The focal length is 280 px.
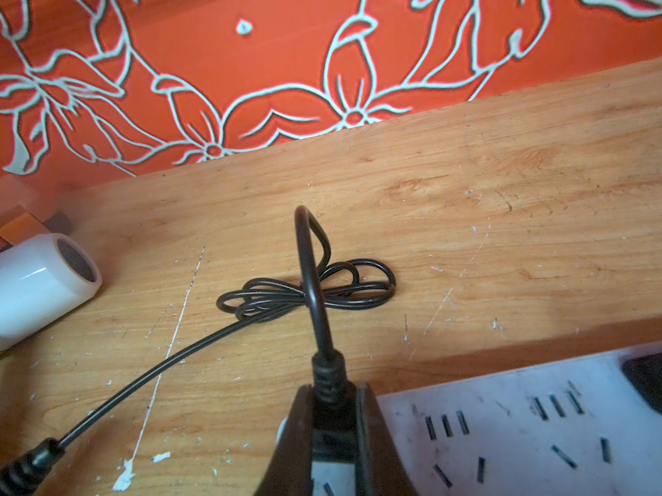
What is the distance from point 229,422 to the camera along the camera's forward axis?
0.535 feet

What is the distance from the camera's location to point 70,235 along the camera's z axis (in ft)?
1.242

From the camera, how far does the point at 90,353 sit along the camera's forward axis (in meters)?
0.227

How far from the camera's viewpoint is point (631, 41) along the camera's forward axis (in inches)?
13.10

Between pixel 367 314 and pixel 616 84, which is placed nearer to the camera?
pixel 367 314

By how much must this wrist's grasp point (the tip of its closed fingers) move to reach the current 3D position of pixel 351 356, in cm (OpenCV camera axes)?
(1.0, 1.3, 7.4)

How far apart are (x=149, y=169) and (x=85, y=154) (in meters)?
0.106

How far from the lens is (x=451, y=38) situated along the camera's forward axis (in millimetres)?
346

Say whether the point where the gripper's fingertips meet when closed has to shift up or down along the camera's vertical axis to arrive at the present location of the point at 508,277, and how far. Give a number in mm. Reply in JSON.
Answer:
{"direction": "up", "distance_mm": 31}

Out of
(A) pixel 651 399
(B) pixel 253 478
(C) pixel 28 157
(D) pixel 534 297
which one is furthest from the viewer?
(C) pixel 28 157

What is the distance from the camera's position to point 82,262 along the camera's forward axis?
0.273 metres

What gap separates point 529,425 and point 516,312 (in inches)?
2.42

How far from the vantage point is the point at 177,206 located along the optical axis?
0.361 metres

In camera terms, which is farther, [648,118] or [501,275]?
[648,118]

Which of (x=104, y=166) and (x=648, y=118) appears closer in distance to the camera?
(x=648, y=118)

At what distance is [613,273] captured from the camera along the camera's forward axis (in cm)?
16.2

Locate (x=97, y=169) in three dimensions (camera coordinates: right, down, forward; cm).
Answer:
(-41.5, -13.0, 49.8)

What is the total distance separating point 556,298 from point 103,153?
2.083ft

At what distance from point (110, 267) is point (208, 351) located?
0.191 m

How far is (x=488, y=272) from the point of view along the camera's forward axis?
184 millimetres

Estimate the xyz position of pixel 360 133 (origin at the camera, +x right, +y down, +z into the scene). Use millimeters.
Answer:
(40, -144, 371)

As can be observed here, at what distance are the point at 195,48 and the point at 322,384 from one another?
442 mm

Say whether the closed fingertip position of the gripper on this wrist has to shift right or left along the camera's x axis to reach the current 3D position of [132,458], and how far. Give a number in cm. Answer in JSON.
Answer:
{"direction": "left", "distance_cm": 11.6}

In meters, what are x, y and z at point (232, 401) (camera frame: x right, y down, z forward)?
(-0.059, 0.086, 0.171)

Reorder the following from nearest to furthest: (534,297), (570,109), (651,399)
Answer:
(651,399) → (534,297) → (570,109)

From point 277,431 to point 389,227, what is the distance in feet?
0.520

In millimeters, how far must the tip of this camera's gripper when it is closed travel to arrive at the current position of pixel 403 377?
71
